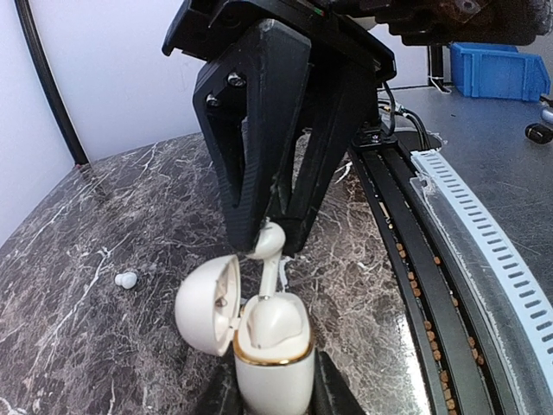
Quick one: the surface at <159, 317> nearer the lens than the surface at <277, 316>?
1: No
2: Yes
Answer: 1
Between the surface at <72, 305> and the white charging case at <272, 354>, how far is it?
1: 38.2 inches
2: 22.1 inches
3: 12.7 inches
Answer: 3
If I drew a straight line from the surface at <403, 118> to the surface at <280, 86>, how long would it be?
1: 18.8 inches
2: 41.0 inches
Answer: 1
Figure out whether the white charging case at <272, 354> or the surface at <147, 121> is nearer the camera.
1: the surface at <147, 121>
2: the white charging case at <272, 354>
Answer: 2
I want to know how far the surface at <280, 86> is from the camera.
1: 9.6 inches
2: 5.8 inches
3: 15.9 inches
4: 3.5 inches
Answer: 4
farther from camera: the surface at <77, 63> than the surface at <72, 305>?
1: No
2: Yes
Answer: 2
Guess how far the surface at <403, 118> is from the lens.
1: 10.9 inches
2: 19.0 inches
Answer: 2
